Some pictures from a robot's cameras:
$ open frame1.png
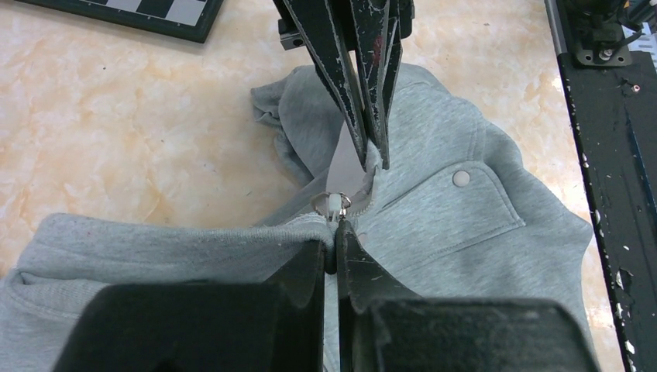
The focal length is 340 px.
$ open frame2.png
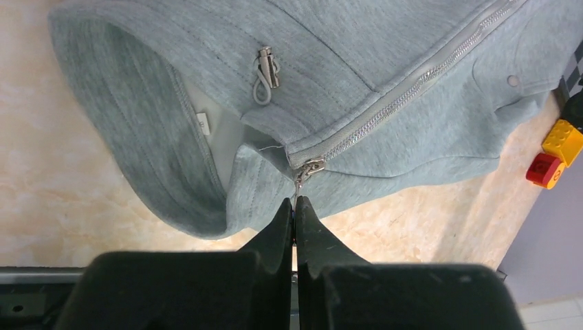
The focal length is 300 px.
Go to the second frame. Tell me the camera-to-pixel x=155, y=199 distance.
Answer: 252 mm or so.
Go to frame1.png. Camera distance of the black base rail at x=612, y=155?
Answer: Its depth is about 375 mm.
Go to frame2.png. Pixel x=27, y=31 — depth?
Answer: 194 mm from the camera.
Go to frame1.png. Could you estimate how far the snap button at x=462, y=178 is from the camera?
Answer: About 306 mm from the camera.
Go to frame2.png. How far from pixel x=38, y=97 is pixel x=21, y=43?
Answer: It comes to 35 mm.
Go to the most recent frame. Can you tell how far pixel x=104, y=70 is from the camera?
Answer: About 210 mm from the camera.
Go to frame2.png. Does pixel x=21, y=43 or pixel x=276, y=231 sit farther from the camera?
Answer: Looks like pixel x=21, y=43.
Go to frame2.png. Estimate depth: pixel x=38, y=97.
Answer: Roughly 208 mm.
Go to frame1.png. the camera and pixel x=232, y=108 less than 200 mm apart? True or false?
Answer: false
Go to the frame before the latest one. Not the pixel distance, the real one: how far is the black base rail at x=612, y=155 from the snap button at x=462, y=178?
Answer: The distance is about 212 mm.
